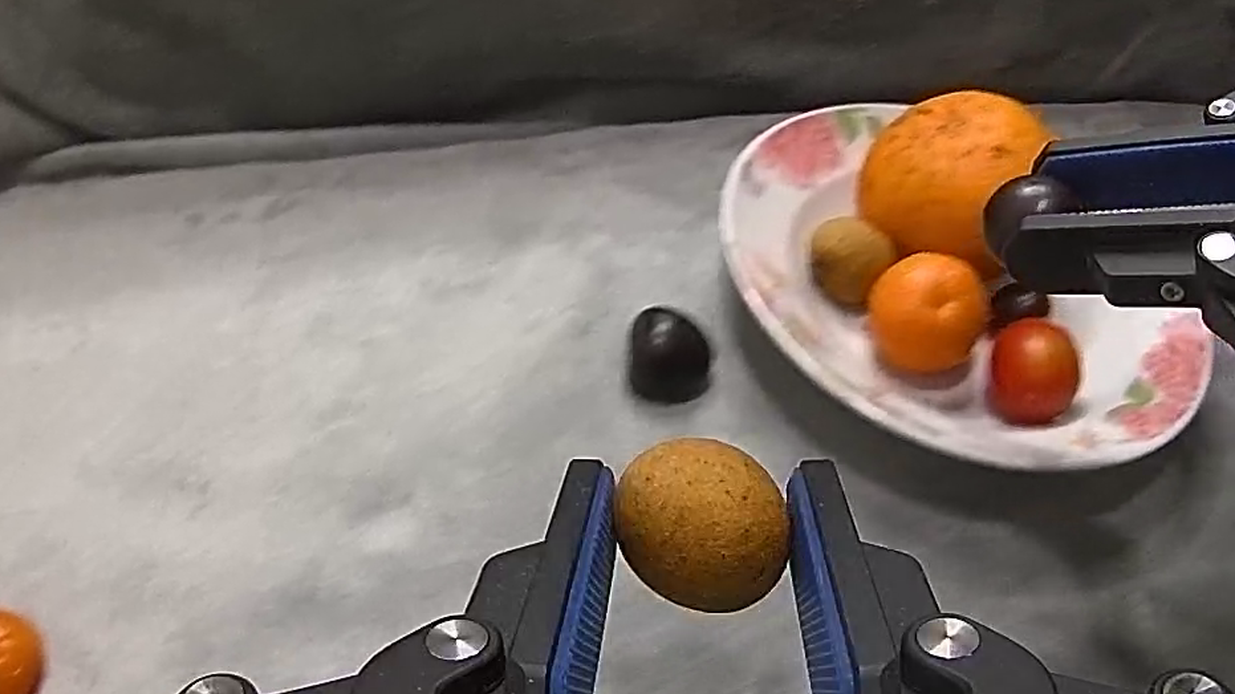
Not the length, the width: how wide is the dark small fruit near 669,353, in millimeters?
24 mm.
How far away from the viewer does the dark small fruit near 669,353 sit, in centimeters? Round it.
23 cm.
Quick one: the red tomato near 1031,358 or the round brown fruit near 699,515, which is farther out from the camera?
The red tomato.
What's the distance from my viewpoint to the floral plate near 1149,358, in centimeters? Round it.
25 cm.
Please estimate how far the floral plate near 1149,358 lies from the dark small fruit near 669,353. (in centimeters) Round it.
16 cm.
